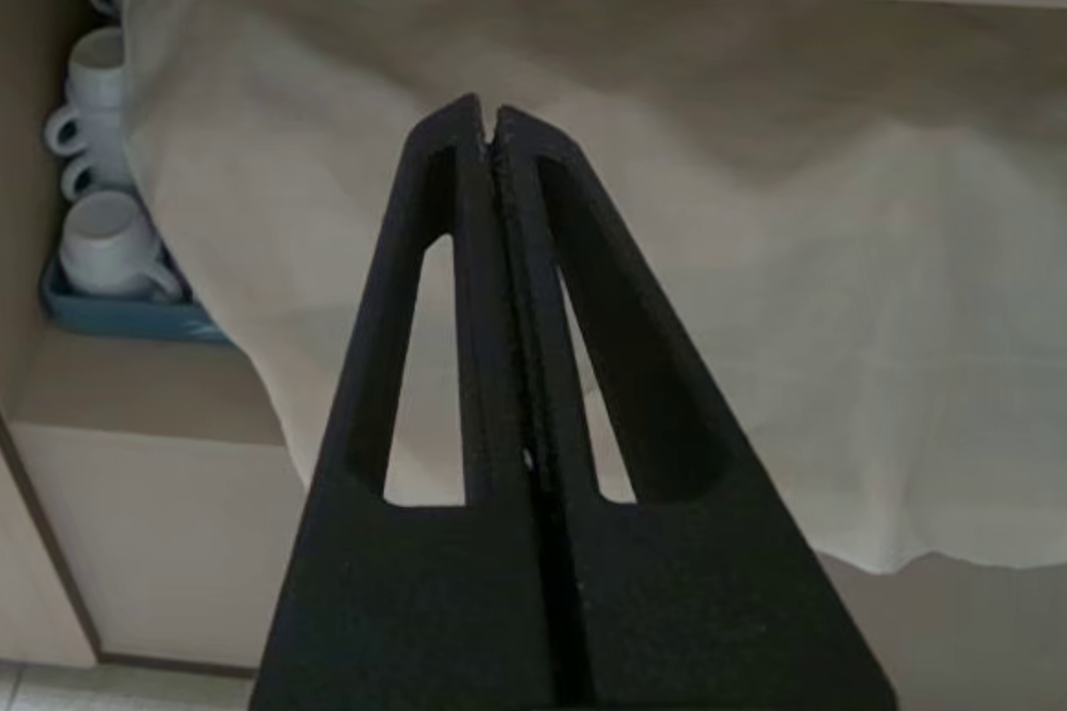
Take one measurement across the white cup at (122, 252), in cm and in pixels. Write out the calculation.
True span: about 7.2 cm
Opposite edges: (119, 296), (127, 196)
Span in the image = sqrt((127 - 119)^2 + (296 - 196)^2) = 100 px
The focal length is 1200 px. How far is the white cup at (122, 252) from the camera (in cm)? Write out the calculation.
Depth = focal length * true span / span in the image = 1200 * 7.2 / 100 = 86.4 cm
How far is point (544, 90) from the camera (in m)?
0.744
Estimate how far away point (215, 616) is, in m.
0.999
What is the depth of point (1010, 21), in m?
0.766
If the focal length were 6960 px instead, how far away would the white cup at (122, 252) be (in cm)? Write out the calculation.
Depth = focal length * true span / span in the image = 6960 * 7.2 / 100 = 501.1 cm
